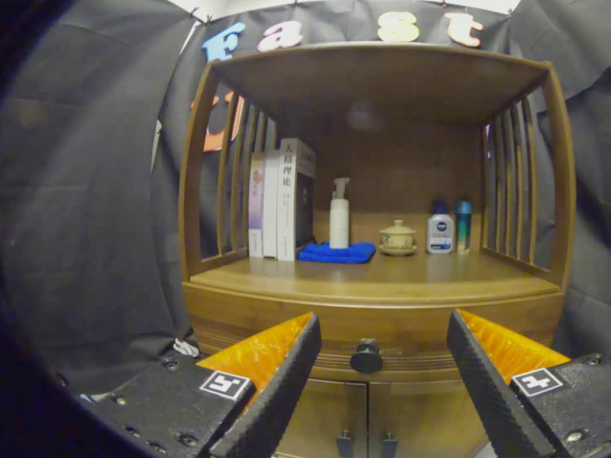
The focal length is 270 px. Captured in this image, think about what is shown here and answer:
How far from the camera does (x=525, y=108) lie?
12.08 inches

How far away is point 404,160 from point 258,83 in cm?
40.1

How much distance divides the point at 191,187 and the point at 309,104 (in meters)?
0.334

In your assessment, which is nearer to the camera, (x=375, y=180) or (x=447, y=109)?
(x=447, y=109)

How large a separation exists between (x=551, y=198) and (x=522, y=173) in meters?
0.663

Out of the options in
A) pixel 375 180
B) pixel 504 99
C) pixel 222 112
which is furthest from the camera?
pixel 222 112

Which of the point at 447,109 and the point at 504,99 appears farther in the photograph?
the point at 447,109

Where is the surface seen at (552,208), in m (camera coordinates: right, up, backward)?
(0.941, 0.075, -0.713)

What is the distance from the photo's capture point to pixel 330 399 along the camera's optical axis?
315 millimetres

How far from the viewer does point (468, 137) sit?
1.807ft

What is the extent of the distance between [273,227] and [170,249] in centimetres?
76.8

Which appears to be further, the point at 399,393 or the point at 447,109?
the point at 447,109

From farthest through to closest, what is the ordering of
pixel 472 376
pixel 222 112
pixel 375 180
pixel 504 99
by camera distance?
pixel 222 112
pixel 375 180
pixel 504 99
pixel 472 376

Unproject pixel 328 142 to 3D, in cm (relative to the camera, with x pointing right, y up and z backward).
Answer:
(4.9, 25.1, -65.5)

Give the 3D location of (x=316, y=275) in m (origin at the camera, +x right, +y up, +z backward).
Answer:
(0.015, -0.086, -0.437)

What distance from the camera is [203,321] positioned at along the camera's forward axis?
0.373 m

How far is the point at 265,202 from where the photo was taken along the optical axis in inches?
21.42

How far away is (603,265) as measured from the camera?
42.8 cm

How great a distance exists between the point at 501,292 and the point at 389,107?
0.481 metres

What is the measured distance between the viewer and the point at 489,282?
322 mm

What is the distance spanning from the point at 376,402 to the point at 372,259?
12.97 inches

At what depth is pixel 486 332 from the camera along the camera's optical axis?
101mm

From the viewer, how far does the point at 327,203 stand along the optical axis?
0.668 m
